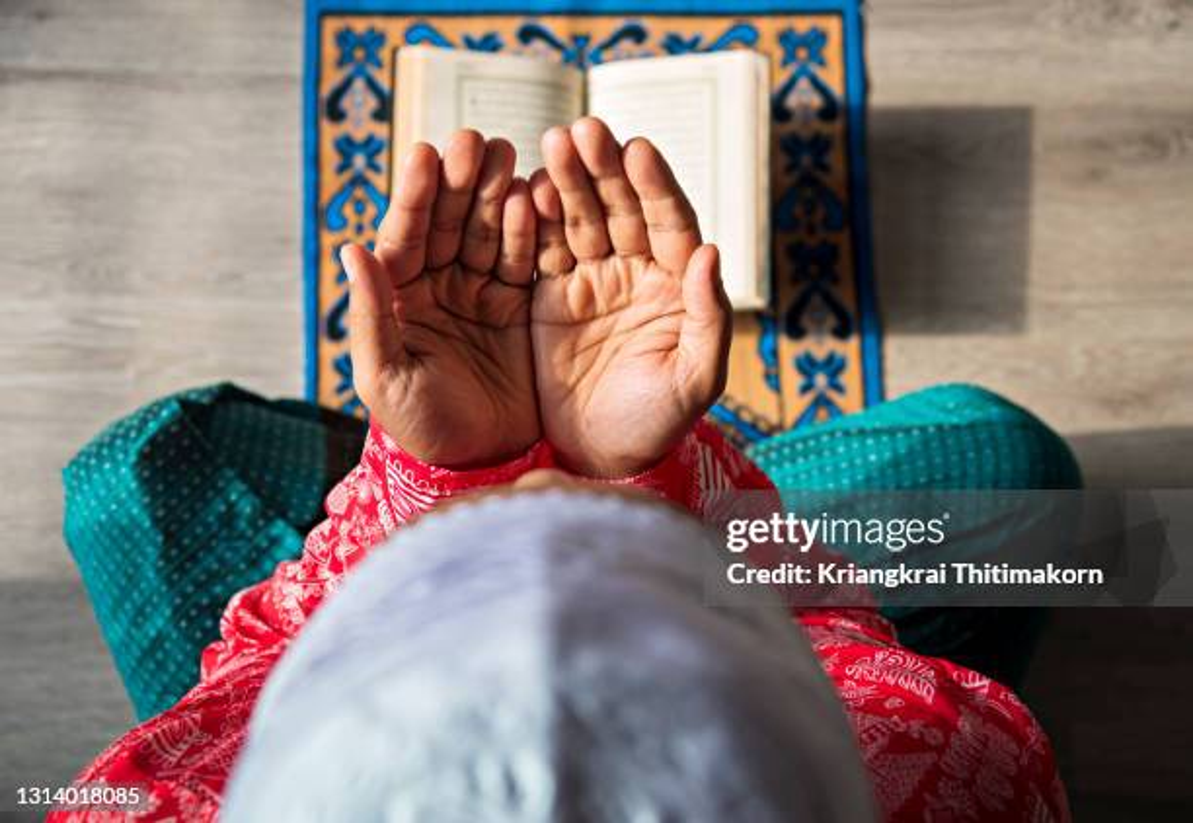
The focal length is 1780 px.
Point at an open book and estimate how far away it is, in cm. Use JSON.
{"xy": [632, 106], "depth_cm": 143.6}
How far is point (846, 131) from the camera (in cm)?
152.8
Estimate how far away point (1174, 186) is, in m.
1.522
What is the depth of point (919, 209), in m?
1.524
